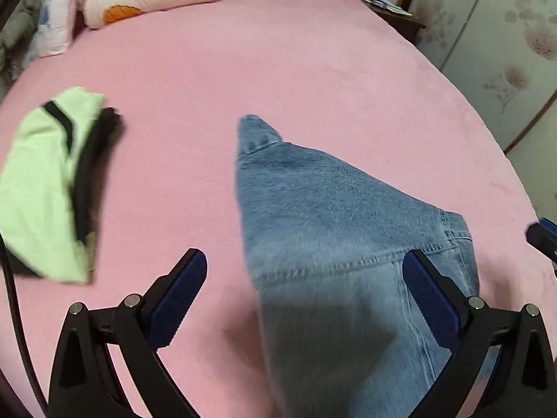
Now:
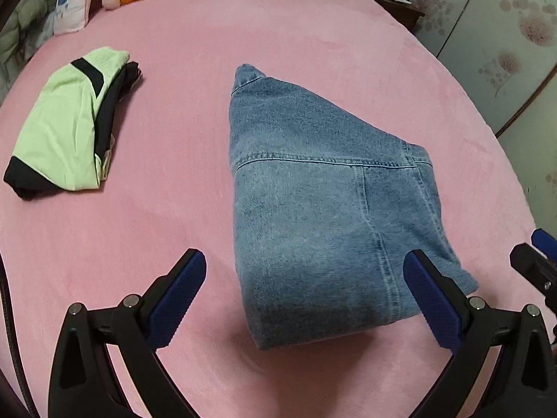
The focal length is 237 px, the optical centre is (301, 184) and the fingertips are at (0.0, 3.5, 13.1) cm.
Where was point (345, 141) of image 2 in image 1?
[383, 224]
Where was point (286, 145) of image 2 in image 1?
[320, 250]
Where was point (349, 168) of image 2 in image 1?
[392, 266]
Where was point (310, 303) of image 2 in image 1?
out of view
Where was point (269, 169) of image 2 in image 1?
[304, 294]
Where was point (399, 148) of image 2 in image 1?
[437, 220]
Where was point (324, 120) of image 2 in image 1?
[358, 200]
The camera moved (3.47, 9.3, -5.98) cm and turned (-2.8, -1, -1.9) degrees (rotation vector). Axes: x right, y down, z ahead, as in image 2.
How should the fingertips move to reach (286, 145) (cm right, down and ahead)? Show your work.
In image 1: (320, 250)
Lens distortion: small
With the camera's turn undone = (320, 250) rotated by (2.8, 1, 1.9) degrees = (322, 238)
Parallax in y = 238 − 145 = 93 px
Pixels from centre = 238 − 184 = 54 px
Depth = (focal length × move down − pixels from centre × move ahead) ÷ parallax = (237 × 9.3 − 54 × (-5.98)) ÷ 93 = (2204.1 − (-322.92)) ÷ 93 = 2527.02 ÷ 93 = 27.2 cm
Right of the camera = (x − centre x) × depth ÷ focal length = (286 − 301) × 27.2 ÷ 237 = -1.7 cm
Down from the camera = (y − centre y) × depth ÷ focal length = (145 − 184) × 27.2 ÷ 237 = -4.5 cm
Offset = (right, down, depth) − fingertips = (-1.7, -4.5, 27.2) − (0.0, 3.5, 13.1) = (-1.7, -8.0, 14.1) cm
If I closed now, would that point be between the fingertips? no
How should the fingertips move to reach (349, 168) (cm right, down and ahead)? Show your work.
In image 1: (392, 266)
Lens distortion: too large to triangulate
Depth ≈ 27.5 cm
Right of the camera = (x − centre x) × depth ÷ focal length = (349 − 301) × 27.5 ÷ 237 = 5.6 cm
Down from the camera = (y − centre y) × depth ÷ focal length = (168 − 184) × 27.5 ÷ 237 = -1.9 cm
Offset = (right, down, depth) − fingertips = (5.6, -1.9, 27.5) − (0.0, 3.5, 13.1) = (5.6, -5.4, 14.4) cm
If I closed now, would that point be between the fingertips? no
